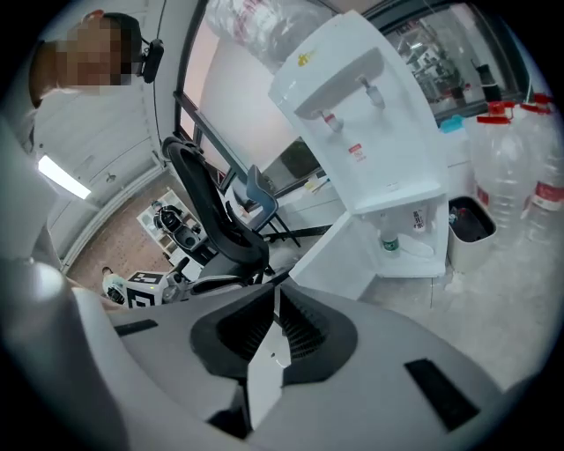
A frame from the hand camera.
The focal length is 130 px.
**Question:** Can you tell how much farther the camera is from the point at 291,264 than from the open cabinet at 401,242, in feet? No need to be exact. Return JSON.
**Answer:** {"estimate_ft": 2}

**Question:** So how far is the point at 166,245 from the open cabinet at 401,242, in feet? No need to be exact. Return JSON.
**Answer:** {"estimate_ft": 12}

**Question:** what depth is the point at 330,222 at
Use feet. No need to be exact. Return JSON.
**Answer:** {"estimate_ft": 3}

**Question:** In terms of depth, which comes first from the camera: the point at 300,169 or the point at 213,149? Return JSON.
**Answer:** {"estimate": "point at 300,169"}

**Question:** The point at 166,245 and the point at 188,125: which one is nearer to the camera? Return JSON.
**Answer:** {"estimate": "point at 188,125"}

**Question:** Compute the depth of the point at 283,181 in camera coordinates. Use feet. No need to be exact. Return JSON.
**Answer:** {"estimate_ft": 5}

